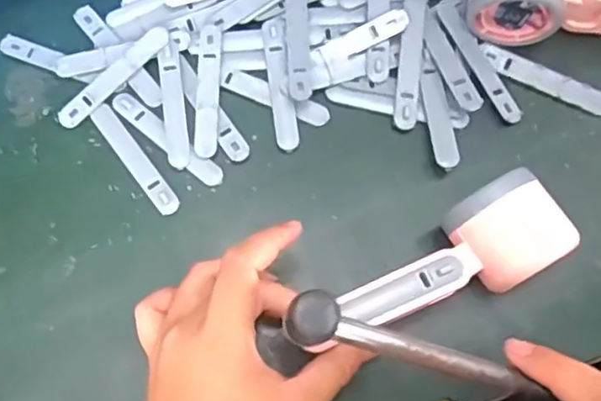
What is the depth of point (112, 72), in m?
0.440
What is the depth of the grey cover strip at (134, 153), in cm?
42.9
